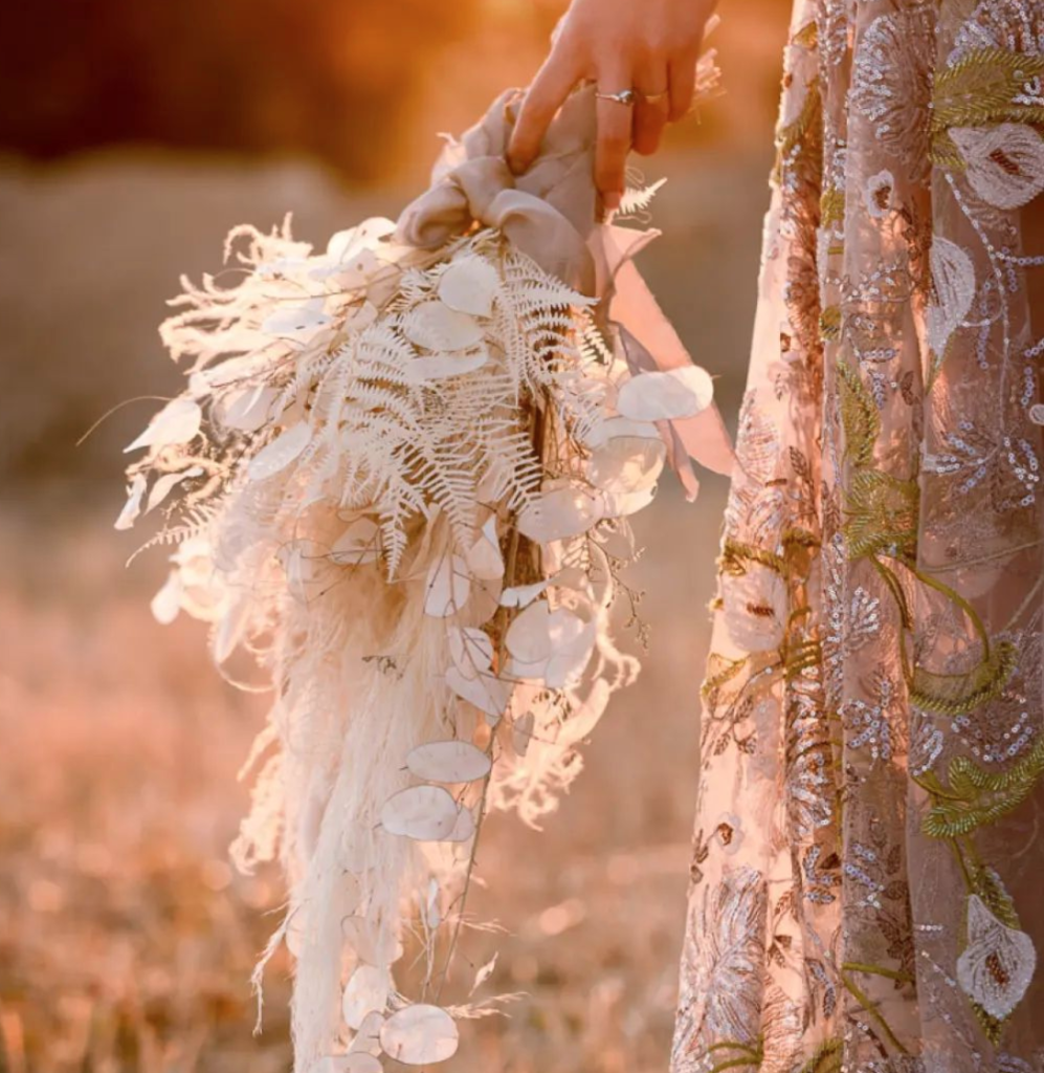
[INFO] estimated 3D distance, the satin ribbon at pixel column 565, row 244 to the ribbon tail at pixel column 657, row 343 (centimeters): 8.0
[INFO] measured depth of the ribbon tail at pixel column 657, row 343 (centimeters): 116.4
